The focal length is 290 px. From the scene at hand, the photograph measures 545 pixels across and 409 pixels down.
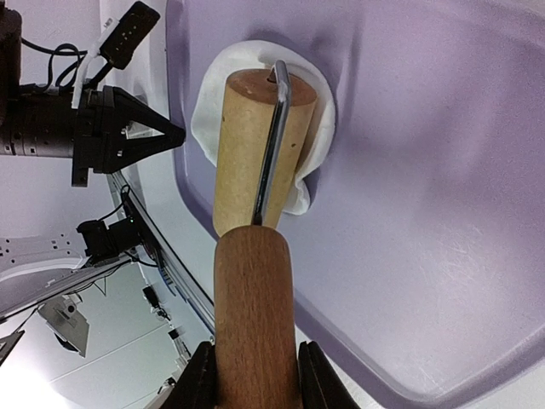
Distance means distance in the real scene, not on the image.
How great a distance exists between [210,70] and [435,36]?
0.108 meters

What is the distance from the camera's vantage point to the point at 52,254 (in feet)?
1.342

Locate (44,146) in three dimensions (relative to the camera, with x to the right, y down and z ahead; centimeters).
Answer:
(-17.8, -4.8, 18.6)

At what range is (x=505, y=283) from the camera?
8.1 centimetres

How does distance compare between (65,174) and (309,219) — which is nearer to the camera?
(309,219)

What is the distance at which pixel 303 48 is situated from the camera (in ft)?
0.373

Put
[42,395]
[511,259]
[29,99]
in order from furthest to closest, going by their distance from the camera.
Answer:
[42,395], [29,99], [511,259]

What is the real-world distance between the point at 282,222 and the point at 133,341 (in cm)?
177.8

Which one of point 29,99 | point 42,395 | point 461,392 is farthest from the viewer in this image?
point 42,395

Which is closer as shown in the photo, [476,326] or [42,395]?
[476,326]

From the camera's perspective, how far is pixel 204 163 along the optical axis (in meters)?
0.234

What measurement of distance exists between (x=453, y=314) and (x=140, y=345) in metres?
1.898

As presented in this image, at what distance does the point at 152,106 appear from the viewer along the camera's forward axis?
279 millimetres

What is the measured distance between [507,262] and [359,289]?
81 mm

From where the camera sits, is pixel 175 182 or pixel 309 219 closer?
pixel 309 219

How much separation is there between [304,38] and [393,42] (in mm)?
42

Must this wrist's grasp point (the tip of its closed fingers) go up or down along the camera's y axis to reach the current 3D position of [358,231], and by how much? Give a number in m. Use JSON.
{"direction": "up", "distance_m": 0.039}

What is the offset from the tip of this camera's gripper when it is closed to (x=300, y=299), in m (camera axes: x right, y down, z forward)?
(0.022, 0.015, 0.105)

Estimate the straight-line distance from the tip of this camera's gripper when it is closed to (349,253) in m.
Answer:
0.069

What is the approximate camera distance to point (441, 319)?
11.0cm

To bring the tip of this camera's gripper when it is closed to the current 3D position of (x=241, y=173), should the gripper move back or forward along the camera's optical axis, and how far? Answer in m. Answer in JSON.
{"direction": "forward", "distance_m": 0.029}

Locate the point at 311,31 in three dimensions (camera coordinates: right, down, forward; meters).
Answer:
(0.019, -0.072, 0.106)

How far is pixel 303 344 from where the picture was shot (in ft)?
0.265

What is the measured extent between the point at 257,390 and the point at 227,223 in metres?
0.089

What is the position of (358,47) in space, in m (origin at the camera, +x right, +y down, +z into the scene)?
(0.034, -0.059, 0.095)

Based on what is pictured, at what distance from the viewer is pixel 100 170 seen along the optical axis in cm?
22.1

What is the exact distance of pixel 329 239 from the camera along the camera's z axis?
0.497ft
